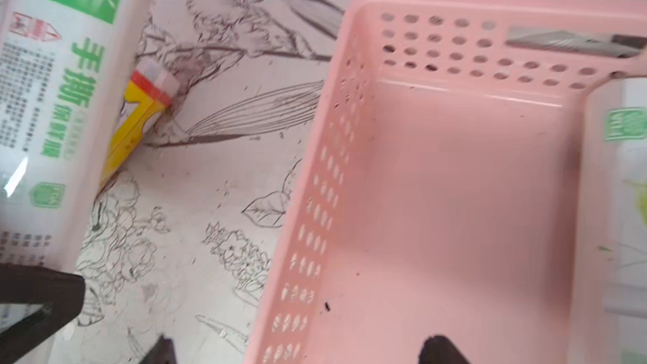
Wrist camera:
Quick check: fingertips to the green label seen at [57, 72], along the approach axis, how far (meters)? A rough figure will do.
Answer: 0.07
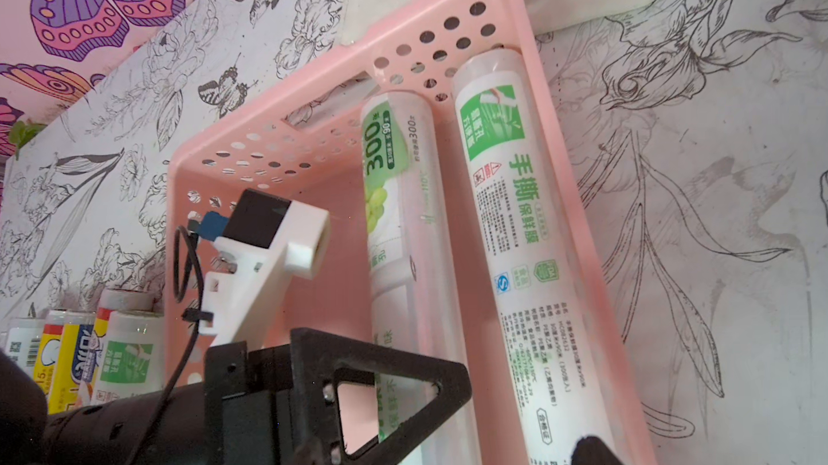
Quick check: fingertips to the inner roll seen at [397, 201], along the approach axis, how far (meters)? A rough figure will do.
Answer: 0.14
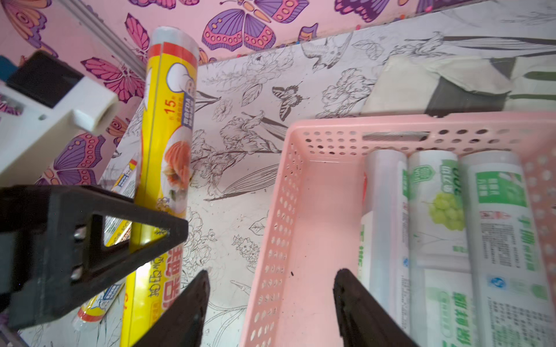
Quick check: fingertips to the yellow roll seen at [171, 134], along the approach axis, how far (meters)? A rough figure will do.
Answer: 0.08
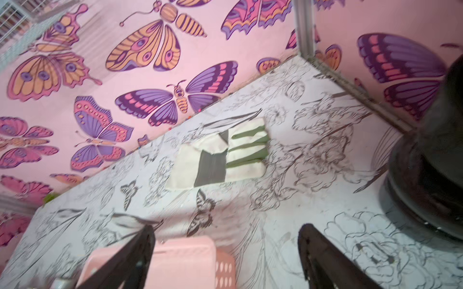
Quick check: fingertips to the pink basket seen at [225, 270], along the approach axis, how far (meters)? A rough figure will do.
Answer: 0.06
